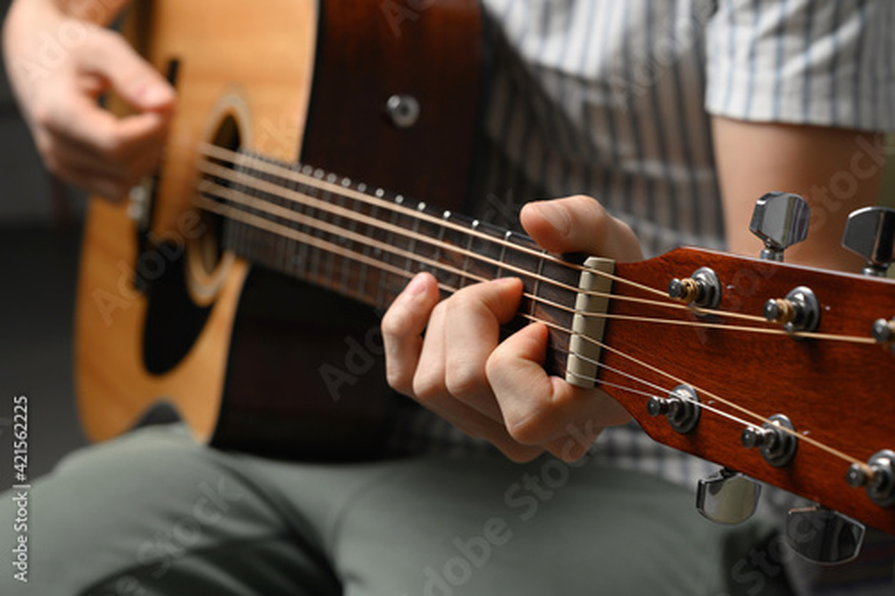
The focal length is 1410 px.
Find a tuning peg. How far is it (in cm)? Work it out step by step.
Location: (824, 536)
Opposite edges: (786, 525), (860, 544)
Apparent size = sqrt((860 - 786)^2 + (544 - 525)^2) = 76 px
Physical size ≈ 2.0 cm
Depth = focal length * physical size / apparent size = 1410 * 2.0 / 76 = 37.1 cm
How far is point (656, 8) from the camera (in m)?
0.542
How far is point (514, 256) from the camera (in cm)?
44.9
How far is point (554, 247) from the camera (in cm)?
42.7
